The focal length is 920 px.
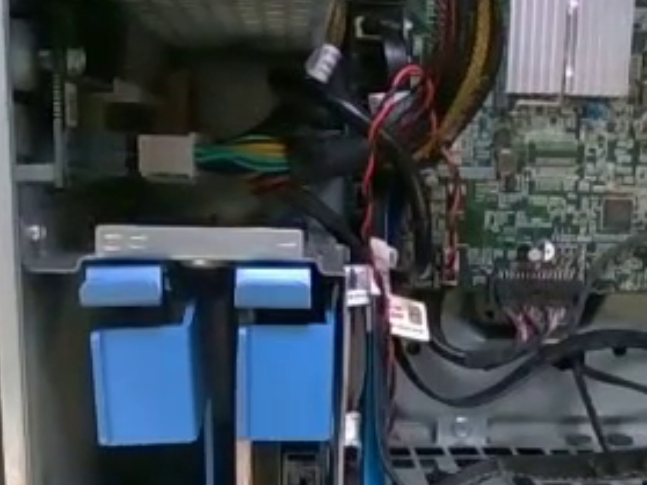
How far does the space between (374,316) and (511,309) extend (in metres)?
0.083

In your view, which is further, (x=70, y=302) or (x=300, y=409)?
(x=70, y=302)

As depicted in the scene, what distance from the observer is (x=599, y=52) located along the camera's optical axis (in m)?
0.326

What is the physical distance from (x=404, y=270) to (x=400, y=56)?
67 mm

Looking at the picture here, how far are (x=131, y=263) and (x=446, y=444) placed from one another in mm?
191

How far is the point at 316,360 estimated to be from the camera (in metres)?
0.200

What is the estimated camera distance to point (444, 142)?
27.7 cm

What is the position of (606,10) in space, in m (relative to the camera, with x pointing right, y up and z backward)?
(0.098, 0.080, -0.324)

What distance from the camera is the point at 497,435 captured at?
356 millimetres

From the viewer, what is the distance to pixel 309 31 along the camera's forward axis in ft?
0.880

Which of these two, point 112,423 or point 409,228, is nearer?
point 112,423

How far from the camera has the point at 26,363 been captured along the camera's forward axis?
193 millimetres

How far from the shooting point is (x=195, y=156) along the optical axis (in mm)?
253

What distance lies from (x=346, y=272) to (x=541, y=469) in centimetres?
14.7

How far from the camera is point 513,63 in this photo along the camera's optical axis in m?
0.325

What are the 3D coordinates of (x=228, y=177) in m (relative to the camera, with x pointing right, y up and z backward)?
(-0.029, 0.019, -0.284)

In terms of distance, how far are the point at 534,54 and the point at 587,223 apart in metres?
0.064

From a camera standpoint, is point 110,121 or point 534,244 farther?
point 534,244

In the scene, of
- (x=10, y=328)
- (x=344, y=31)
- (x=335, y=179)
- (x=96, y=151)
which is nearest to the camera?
(x=10, y=328)

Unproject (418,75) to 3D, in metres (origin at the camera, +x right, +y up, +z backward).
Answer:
(0.028, 0.048, -0.273)

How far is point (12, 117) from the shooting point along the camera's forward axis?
187 millimetres

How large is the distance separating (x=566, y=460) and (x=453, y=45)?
154mm

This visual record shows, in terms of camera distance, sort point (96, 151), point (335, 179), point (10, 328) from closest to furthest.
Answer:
point (10, 328)
point (96, 151)
point (335, 179)
